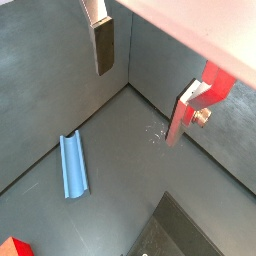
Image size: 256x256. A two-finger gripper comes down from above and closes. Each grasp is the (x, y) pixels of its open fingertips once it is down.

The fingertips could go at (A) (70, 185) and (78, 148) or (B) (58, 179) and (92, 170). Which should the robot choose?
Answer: B

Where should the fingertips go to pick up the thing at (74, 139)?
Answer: [[59, 172], [90, 160]]

